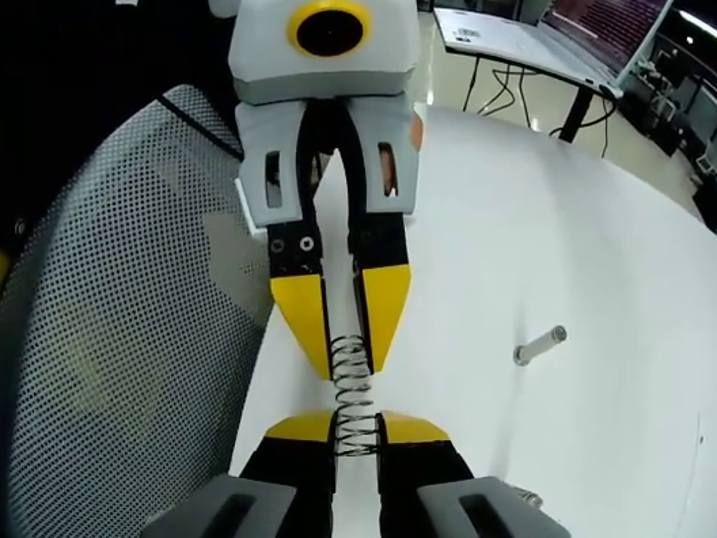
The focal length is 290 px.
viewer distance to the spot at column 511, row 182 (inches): 12.1
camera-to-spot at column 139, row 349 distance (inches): 5.6
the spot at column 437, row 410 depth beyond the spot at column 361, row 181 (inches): 2.5
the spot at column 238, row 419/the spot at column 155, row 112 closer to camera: spot at column 155, row 112
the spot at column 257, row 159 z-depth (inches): 4.5
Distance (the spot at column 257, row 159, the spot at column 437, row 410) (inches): 7.7
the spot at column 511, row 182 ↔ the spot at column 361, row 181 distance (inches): 10.7
